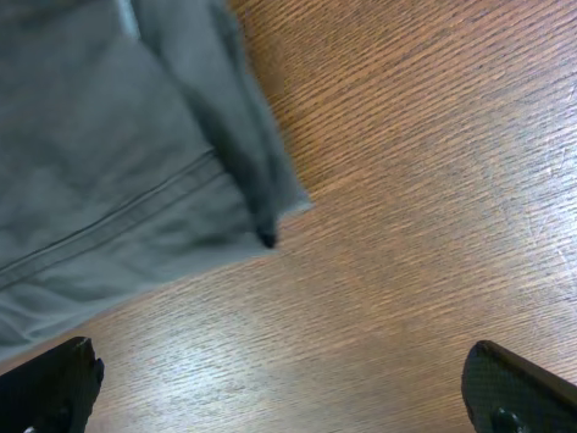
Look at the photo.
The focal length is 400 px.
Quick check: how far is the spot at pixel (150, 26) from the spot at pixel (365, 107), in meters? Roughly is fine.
0.09 m
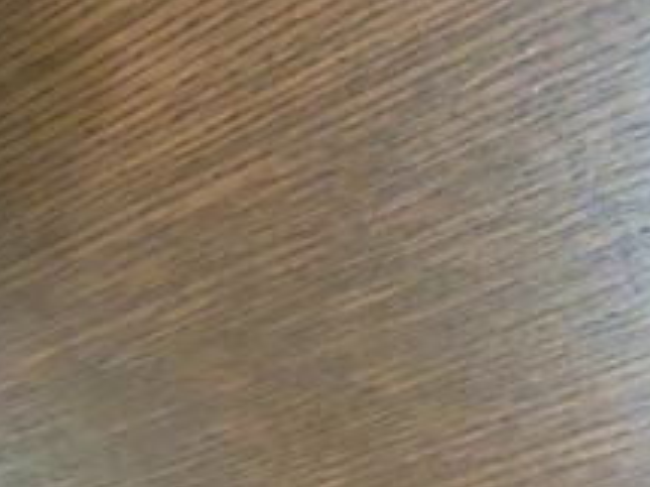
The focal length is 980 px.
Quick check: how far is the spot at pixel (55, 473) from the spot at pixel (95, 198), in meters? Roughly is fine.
0.06 m
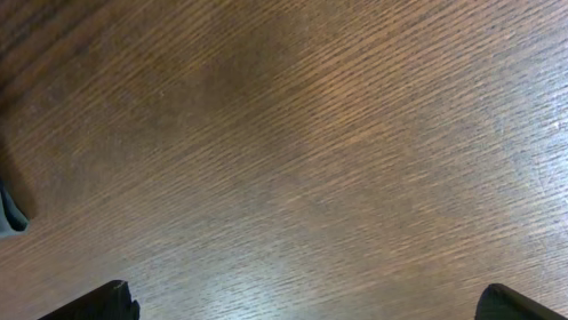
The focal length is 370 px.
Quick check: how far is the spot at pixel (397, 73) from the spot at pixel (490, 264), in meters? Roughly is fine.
0.10 m
